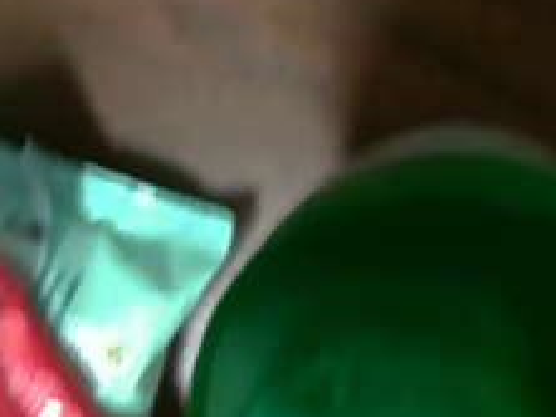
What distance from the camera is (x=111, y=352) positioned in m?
0.17

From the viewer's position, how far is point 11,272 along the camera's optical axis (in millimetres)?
167

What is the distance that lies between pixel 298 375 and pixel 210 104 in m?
0.10

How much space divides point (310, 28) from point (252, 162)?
0.103 feet

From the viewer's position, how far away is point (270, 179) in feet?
0.60

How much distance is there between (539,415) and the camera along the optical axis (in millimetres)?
92

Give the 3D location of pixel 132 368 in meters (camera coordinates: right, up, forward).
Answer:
(-0.030, -0.034, 0.175)

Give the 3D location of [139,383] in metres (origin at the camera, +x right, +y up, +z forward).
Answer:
(-0.029, -0.038, 0.177)

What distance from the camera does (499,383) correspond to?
93 millimetres

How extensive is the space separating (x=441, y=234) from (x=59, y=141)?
12.2 cm

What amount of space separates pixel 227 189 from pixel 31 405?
61mm

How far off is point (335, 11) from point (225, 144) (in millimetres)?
38

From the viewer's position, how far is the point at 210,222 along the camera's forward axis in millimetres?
176

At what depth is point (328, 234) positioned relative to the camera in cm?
9.6

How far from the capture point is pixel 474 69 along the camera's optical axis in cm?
16.9

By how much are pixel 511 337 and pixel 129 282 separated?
100 mm

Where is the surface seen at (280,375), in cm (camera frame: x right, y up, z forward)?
(0.1, -2.0, 10.0)

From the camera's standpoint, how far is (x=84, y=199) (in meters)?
0.18
